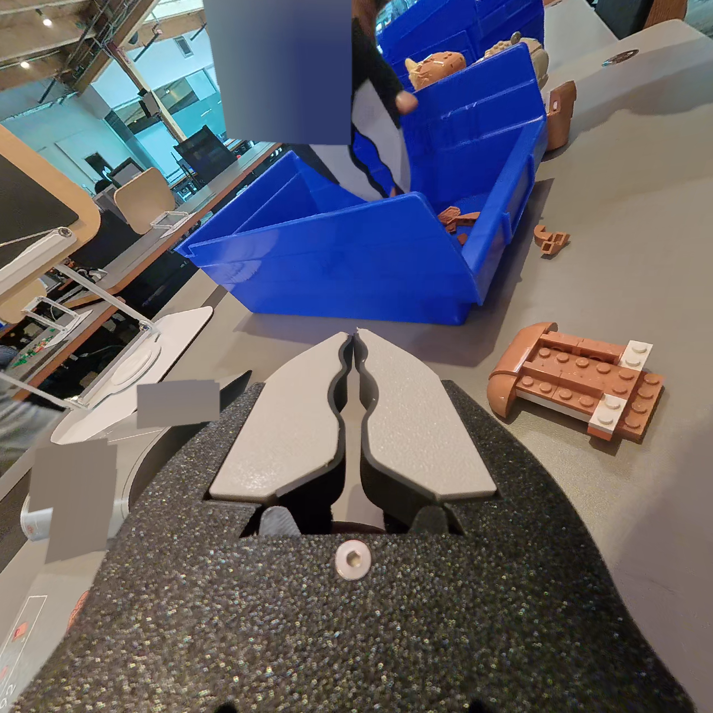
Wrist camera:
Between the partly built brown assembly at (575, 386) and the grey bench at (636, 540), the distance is 60mm.
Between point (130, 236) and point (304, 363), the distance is 2583mm.
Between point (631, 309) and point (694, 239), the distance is 65mm.
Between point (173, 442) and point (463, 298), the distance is 225mm.
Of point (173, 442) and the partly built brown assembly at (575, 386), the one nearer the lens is the partly built brown assembly at (575, 386).
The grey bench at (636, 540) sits 109mm from the camera.
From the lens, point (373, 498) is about 76mm away.
